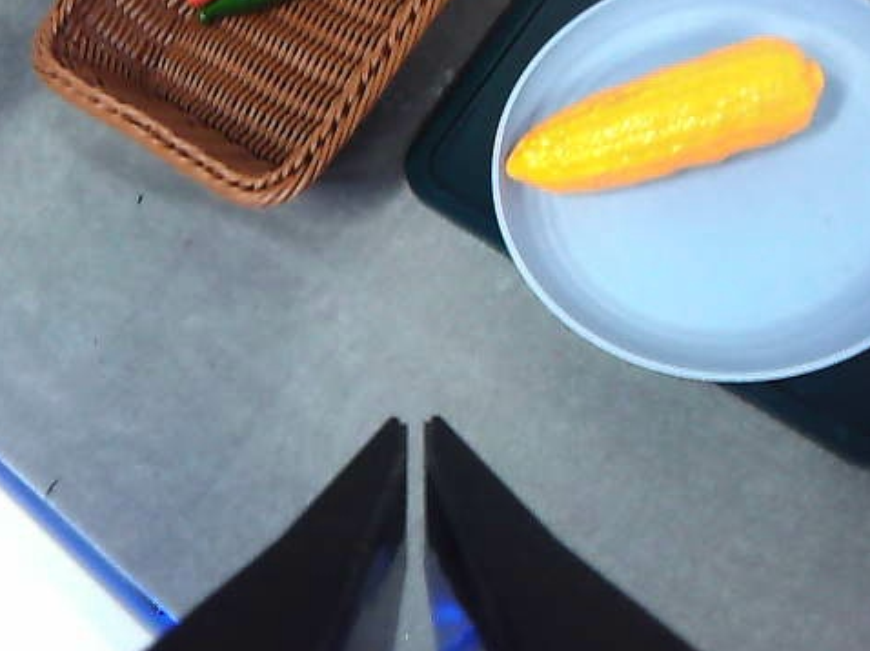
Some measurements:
Locate the blue plate with one point. Answer in JSON. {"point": [759, 273]}
Where in the image do you see the flat black tray, and how far from the camera (in cm)? Answer in JSON. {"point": [852, 410], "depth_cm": 34}
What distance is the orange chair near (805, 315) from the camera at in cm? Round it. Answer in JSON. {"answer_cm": null}
Does the orange-yellow corn near (667, 115) have a width larger than 2.2 cm? Answer in JSON. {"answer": true}
